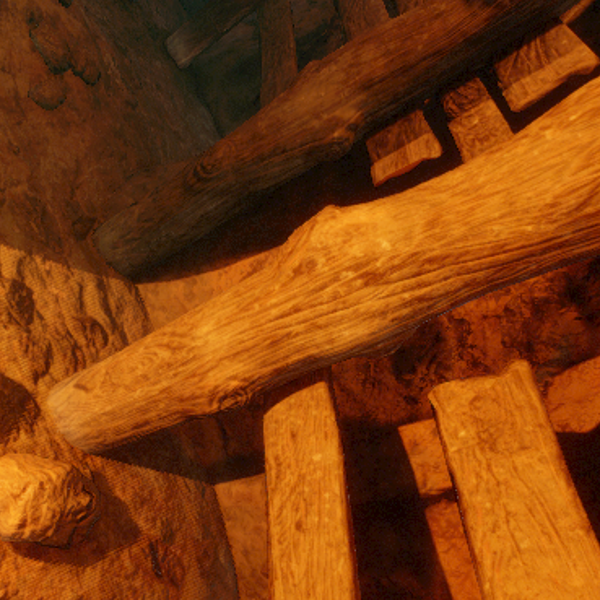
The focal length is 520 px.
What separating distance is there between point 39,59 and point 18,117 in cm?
43

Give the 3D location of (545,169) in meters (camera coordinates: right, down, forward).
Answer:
(0.54, -0.28, 1.36)

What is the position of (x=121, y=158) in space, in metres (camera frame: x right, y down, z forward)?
(-1.09, -0.83, 3.17)

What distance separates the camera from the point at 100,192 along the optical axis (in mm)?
2897

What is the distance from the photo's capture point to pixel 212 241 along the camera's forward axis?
2782 millimetres

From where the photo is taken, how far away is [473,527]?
1194 mm

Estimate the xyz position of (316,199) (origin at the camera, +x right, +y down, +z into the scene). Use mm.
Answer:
(57, -478, 2760)

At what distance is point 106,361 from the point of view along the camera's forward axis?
185 centimetres

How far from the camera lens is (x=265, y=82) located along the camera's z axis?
3.38 metres

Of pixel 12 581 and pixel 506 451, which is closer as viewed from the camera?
pixel 506 451

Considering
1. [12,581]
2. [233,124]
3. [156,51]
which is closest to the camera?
[12,581]

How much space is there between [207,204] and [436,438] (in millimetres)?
1450

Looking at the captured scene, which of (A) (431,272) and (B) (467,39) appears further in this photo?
(B) (467,39)

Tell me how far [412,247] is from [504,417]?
477mm

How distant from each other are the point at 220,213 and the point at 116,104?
1.36 m

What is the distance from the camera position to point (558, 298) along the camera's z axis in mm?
2086

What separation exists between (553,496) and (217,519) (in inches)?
59.1

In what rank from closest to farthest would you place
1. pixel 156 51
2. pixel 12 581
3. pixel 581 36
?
pixel 12 581
pixel 581 36
pixel 156 51

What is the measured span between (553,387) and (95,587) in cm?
174

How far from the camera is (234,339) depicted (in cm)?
159

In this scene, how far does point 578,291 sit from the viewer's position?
2052mm

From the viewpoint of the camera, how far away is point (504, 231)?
1374 millimetres

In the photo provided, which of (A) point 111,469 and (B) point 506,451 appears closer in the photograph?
(B) point 506,451
